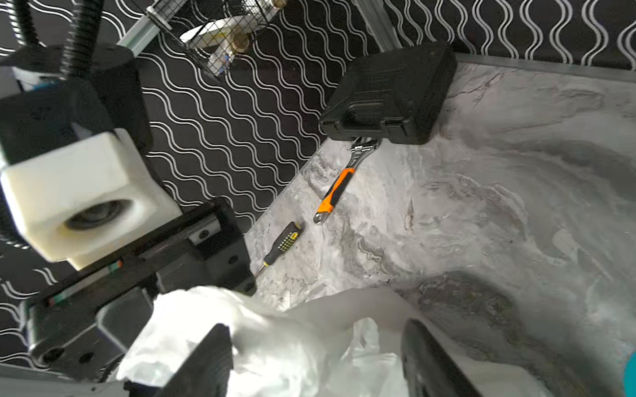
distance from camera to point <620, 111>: 0.364 metres
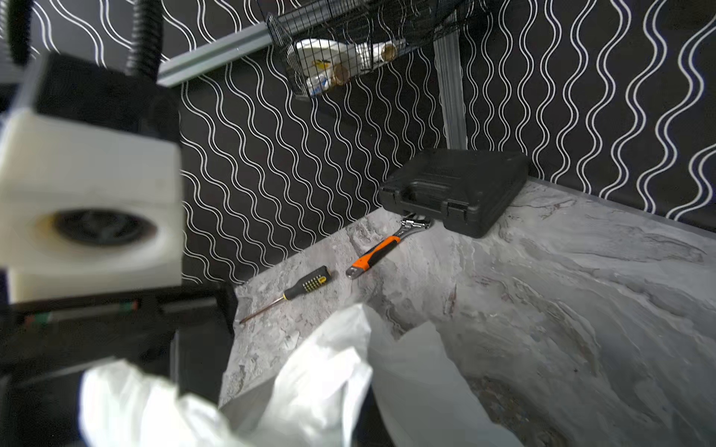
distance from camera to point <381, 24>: 0.504 metres
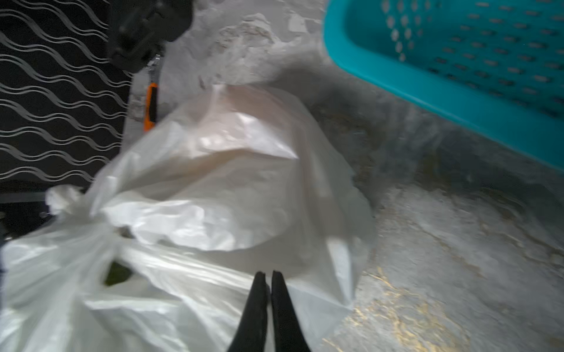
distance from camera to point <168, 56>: 0.389 metres
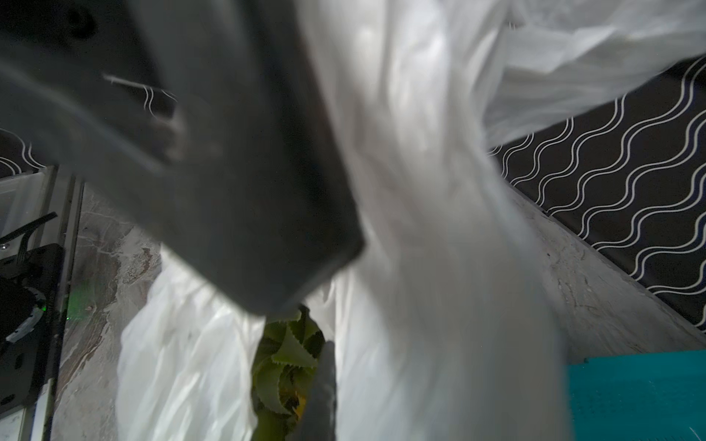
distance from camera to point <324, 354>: 0.085 metres
